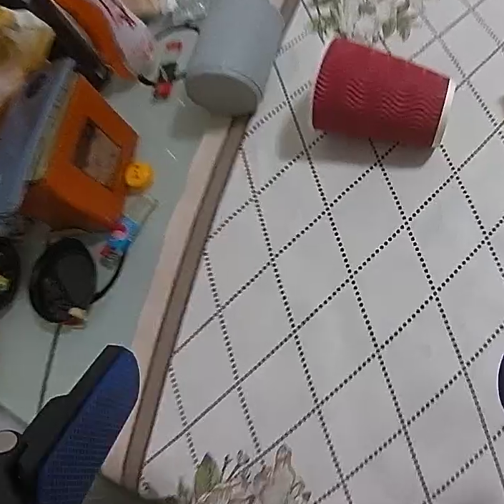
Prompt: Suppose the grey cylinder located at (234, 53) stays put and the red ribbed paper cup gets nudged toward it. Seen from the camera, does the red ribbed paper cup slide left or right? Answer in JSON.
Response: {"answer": "left"}

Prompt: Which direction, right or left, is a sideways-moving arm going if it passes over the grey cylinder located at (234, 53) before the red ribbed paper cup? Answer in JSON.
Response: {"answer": "right"}

